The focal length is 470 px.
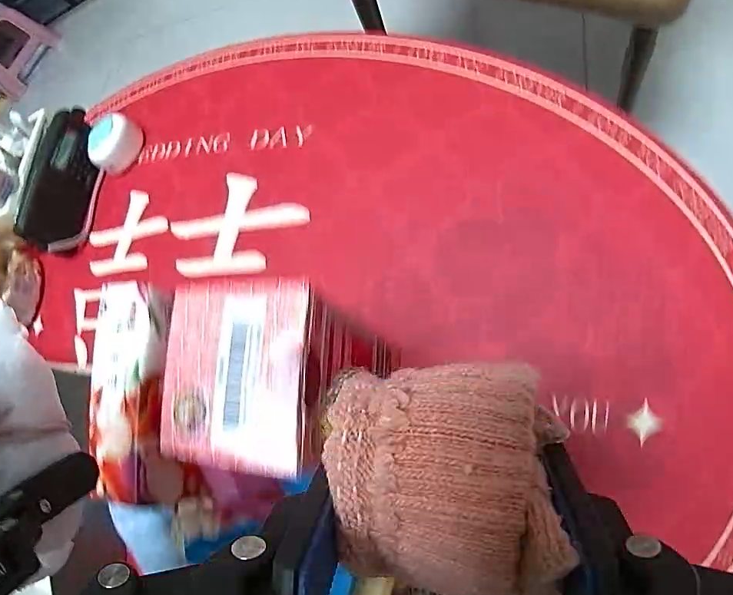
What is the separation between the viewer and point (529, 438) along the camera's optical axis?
0.292 feet

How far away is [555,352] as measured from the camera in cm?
30.2

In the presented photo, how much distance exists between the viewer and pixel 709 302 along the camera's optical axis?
274mm

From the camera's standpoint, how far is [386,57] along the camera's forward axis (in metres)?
0.42

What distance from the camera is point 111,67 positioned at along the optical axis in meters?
1.39

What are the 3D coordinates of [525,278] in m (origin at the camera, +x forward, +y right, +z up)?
(0.321, 0.111, 0.015)

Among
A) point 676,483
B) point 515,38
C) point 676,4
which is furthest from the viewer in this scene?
point 515,38

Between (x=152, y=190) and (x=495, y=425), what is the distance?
1.576ft

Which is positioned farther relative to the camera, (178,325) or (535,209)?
(535,209)

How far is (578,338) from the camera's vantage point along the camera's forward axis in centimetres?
29.9

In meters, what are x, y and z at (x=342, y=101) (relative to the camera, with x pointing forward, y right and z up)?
(0.416, -0.027, 0.182)

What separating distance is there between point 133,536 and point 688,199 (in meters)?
0.52

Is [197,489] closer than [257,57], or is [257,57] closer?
[197,489]

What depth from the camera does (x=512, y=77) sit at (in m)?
0.37

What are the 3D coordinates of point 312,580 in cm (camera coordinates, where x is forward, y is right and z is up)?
(7.3, -1.1, -5.0)

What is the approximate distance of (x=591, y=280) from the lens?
30.6 centimetres

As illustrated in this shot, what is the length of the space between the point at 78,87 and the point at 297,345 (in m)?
1.88

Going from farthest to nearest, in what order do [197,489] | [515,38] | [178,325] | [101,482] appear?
1. [515,38]
2. [197,489]
3. [101,482]
4. [178,325]

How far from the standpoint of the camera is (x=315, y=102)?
425mm

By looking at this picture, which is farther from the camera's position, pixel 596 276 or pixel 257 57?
pixel 257 57

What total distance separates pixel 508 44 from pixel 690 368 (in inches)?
34.67

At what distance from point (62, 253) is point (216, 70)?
28.6 centimetres

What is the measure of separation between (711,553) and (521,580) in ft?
0.92
